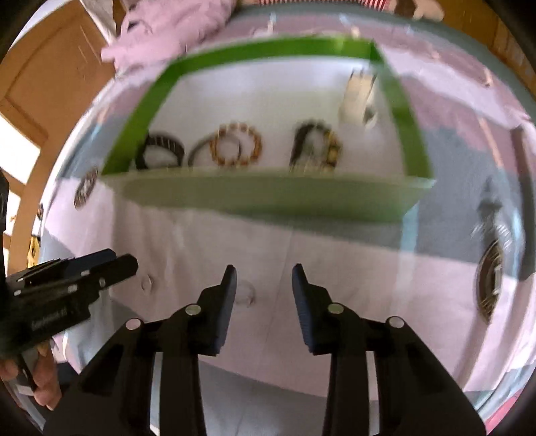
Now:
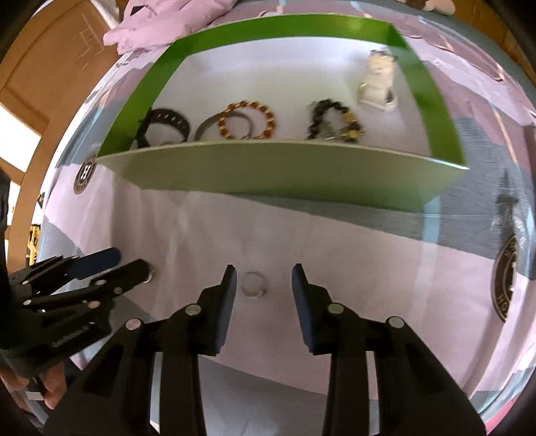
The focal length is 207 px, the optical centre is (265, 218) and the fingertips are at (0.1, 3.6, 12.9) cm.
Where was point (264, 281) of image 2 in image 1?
[253, 291]
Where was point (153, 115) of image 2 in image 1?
[150, 138]
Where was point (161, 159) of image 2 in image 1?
[159, 183]
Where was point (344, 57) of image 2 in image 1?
[329, 74]
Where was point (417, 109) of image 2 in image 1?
[394, 126]
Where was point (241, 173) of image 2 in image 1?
[230, 195]
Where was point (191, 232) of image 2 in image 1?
[187, 248]
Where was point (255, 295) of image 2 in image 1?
[245, 304]
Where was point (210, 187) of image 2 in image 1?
[203, 205]
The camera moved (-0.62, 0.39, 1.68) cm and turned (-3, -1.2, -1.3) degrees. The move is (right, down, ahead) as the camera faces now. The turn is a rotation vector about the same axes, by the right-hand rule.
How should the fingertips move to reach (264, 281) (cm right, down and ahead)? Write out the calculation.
Same point in image 1: (253, 291)
Lens distortion: small
With the camera's turn undone = (253, 291) rotated by (3, 1.2, 1.3) degrees = (256, 279)
Shift in x = 256 − 264 = -8 px, too small to triangulate
Estimated depth ≈ 14.1 cm
Right of the camera = (x − centre x) × depth / focal length = (264 − 265) × 14.1 / 207 = -0.1 cm
Down from the camera = (y − centre y) × depth / focal length = (281 − 218) × 14.1 / 207 = 4.3 cm
Offset = (right, down, depth) − fingertips = (-0.1, 4.3, 14.1) − (0.1, 3.6, 12.9) = (-0.2, 0.7, 1.2) cm
Is that point where the fingertips would close? maybe
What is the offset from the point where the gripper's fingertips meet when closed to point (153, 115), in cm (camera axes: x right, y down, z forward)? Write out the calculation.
Same point in image 1: (150, 138)
Lens distortion: too large to triangulate
Estimated depth ≈ 13.6 cm
Right of the camera ≈ -9.1 cm
Down from the camera ≈ -8.4 cm
Offset = (right, down, depth) − fingertips = (-9.1, -8.4, 13.6) − (0.1, 3.6, 12.9) = (-9.2, -12.0, 0.7) cm
Is that point where the fingertips would close? no
